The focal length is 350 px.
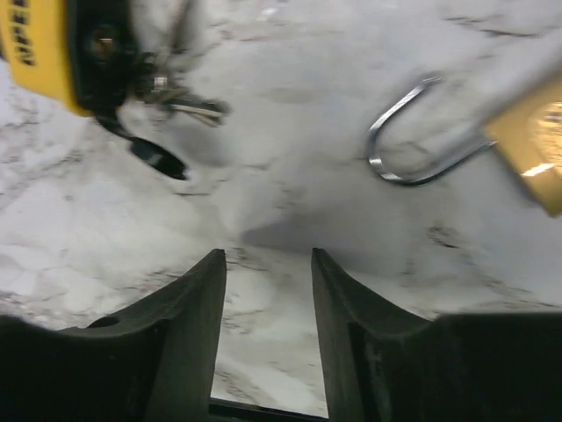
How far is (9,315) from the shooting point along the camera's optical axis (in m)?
0.27

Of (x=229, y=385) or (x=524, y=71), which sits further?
(x=229, y=385)

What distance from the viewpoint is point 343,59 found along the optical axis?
113 millimetres

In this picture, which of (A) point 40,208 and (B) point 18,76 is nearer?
(B) point 18,76

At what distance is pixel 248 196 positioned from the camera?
5.88 inches

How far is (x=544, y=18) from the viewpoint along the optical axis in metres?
0.09

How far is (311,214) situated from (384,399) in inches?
3.60

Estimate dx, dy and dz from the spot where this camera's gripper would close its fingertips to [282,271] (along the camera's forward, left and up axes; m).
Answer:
(0.013, -0.006, -0.008)

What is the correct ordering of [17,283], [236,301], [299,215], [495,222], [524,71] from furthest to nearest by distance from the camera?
[17,283] > [236,301] > [299,215] > [495,222] > [524,71]

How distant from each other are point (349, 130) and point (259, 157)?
1.49 inches

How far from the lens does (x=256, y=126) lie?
0.438 feet

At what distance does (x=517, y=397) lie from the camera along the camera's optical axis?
30 millimetres

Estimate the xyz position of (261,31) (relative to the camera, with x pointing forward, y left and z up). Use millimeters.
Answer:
(117, 8, 62)

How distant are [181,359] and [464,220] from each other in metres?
0.10

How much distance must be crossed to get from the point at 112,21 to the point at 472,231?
0.485 ft

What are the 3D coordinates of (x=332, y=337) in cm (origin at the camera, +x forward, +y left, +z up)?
(9.5, -1.4, -3.4)

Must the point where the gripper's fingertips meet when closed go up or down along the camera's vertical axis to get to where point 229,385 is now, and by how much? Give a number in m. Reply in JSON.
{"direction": "down", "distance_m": 0.090}

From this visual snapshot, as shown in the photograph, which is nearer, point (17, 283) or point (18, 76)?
point (18, 76)

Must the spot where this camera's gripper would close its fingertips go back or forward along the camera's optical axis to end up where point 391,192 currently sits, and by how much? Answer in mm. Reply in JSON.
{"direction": "back", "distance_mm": 20}

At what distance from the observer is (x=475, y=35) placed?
10.0 centimetres

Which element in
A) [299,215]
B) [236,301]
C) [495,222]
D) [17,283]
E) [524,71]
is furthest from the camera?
[17,283]

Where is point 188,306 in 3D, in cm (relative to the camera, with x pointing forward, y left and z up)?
(8.9, 2.5, -2.4)

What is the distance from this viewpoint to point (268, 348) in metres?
0.19

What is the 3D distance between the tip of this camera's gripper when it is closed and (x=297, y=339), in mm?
57

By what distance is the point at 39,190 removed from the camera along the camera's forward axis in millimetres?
190

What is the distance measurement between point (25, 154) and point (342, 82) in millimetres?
169
